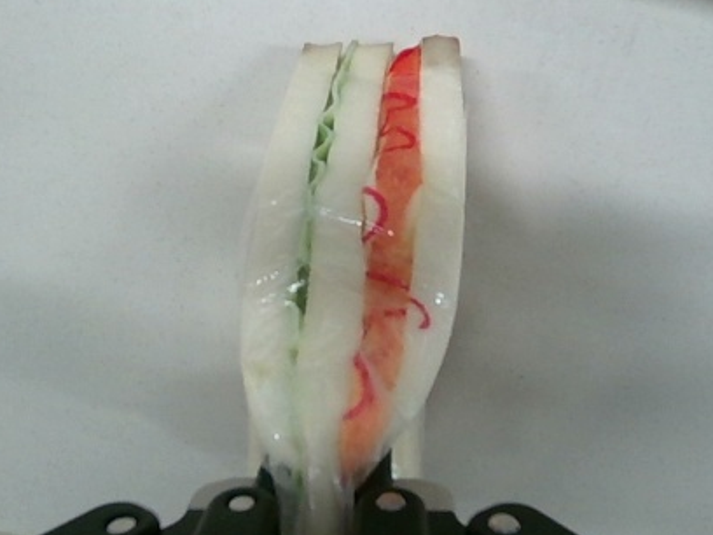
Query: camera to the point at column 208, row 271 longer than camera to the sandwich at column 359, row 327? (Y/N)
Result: Y
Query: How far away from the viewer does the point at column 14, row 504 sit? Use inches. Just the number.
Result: 10.6
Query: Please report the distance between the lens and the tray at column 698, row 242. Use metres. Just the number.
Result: 0.215
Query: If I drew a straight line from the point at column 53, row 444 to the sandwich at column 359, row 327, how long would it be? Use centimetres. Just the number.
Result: 16.8
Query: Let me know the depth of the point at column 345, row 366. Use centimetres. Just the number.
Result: 14.4
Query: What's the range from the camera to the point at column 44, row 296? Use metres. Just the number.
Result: 0.243
